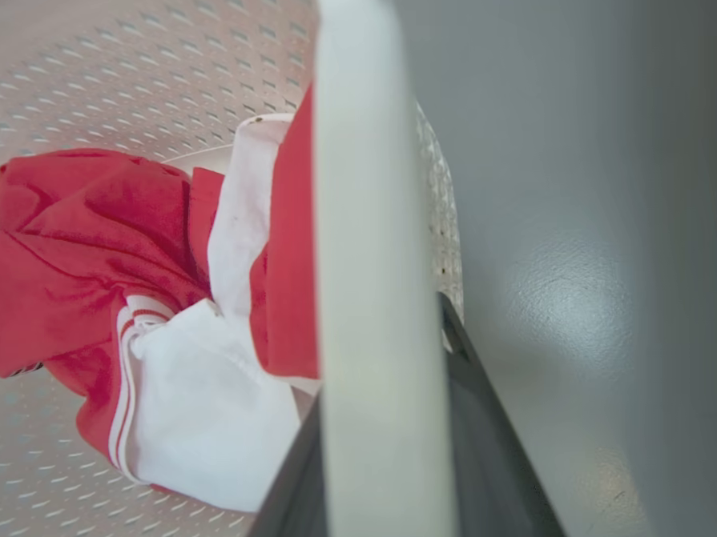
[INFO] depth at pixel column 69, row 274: 7.6 inches.
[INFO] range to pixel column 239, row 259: 6.9 inches.
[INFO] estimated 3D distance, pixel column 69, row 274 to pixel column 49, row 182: 2.1 inches.
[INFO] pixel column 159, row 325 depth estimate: 7.3 inches.
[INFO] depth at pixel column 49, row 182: 8.1 inches.
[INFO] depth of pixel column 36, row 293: 7.6 inches.
